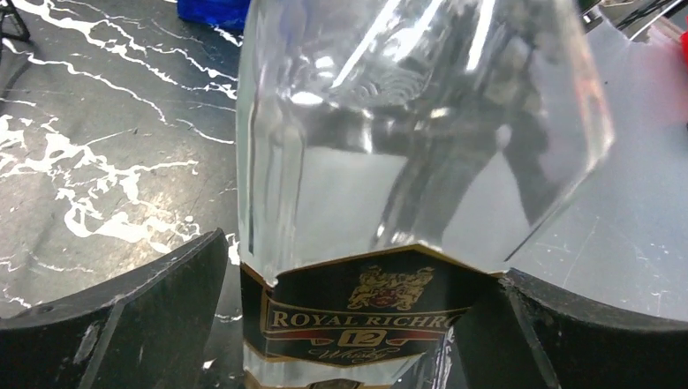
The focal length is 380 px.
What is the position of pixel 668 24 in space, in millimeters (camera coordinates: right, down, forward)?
(534, -281, 637)

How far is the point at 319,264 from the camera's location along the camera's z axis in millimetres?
79

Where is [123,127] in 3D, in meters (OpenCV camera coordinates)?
(-0.158, -0.048, 0.269)

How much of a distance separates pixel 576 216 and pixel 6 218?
0.500m

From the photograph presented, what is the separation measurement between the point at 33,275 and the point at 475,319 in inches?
9.86

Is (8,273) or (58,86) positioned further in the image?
(58,86)

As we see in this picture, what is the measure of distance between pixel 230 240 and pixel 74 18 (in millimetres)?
205

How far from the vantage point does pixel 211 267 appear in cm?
14.0

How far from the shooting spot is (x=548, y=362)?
7.6 centimetres

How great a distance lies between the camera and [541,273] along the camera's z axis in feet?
1.232

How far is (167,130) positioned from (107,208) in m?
0.070

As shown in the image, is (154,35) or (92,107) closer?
(92,107)

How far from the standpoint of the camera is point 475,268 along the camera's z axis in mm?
86

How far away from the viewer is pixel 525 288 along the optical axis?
92 millimetres

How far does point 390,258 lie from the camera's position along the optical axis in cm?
7.9

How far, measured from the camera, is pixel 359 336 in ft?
0.352

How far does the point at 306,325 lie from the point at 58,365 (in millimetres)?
53

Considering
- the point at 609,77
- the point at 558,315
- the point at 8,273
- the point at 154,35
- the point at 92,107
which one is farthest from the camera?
the point at 609,77

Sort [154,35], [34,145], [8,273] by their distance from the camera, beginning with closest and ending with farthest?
[8,273]
[34,145]
[154,35]

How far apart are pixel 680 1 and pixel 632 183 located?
309mm

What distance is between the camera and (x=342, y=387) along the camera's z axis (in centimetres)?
13.6

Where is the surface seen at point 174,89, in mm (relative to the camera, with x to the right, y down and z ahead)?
(-131, -81, 292)
